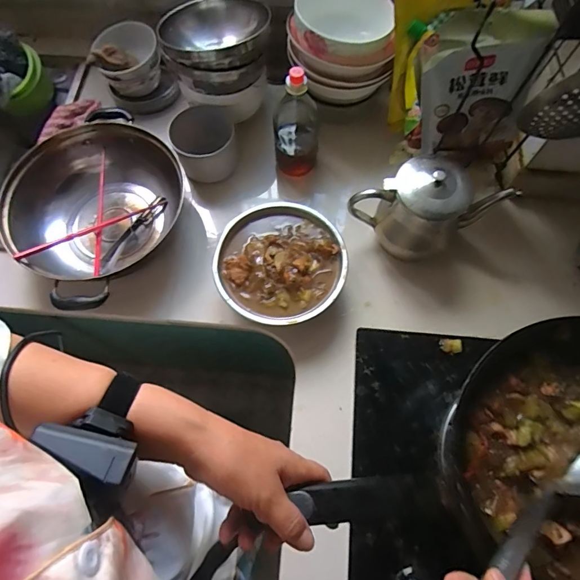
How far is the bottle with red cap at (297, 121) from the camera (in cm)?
63.2
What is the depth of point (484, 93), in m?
0.513
